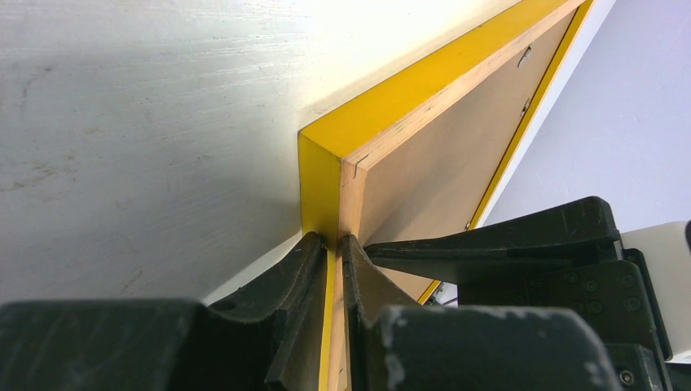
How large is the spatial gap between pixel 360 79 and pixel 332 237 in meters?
0.061

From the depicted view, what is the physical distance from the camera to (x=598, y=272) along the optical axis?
0.165m

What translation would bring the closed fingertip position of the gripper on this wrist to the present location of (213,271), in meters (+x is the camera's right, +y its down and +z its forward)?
(-0.040, 0.008, -0.029)

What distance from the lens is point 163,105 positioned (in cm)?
7.5

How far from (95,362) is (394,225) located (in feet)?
0.653

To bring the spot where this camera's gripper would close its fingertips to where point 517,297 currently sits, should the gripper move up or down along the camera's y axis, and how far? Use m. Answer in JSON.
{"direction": "down", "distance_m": 0.036}

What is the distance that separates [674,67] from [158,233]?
0.811 metres

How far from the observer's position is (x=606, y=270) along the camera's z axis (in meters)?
0.163

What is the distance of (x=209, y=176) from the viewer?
0.315 feet

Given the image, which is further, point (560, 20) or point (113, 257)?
point (560, 20)

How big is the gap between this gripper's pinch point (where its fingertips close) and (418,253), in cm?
6.3

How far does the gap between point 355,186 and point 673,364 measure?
19.7cm

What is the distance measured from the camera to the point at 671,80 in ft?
1.939

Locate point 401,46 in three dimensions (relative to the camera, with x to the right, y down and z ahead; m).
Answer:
(0.023, -0.060, 0.137)

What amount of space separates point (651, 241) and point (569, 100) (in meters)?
0.639

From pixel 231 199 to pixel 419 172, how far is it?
0.124 metres

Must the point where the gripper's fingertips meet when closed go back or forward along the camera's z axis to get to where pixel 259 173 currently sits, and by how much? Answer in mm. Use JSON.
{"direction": "back", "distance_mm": 37}

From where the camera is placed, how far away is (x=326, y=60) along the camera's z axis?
0.108m

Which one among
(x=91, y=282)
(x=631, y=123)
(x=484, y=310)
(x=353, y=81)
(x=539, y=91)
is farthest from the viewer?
(x=631, y=123)

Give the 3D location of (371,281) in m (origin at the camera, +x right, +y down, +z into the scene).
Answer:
(0.007, 0.021, 0.091)

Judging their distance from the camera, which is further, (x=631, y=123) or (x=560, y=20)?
(x=631, y=123)

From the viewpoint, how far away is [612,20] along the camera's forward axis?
609mm

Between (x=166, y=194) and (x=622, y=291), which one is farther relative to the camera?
(x=622, y=291)

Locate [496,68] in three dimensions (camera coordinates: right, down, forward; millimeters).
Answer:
(80, -69, 183)

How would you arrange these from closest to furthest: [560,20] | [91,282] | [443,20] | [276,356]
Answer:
[276,356], [91,282], [443,20], [560,20]

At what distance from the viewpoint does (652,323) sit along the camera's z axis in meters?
0.146

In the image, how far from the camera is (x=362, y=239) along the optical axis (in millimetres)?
186
